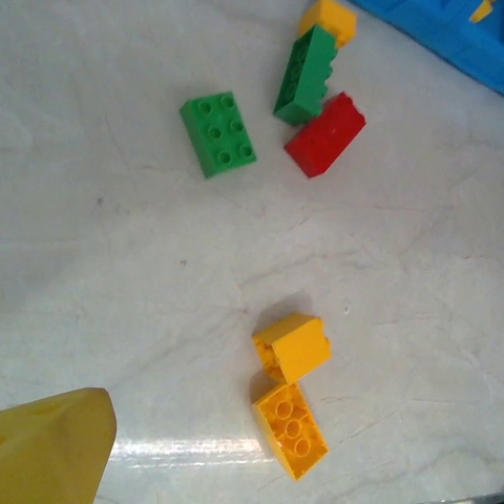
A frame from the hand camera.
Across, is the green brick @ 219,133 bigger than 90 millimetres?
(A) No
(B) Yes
(A) No
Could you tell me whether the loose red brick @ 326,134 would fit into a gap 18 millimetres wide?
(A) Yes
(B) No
(B) No
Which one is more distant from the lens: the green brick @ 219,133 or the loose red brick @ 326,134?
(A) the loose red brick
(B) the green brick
(A) the loose red brick
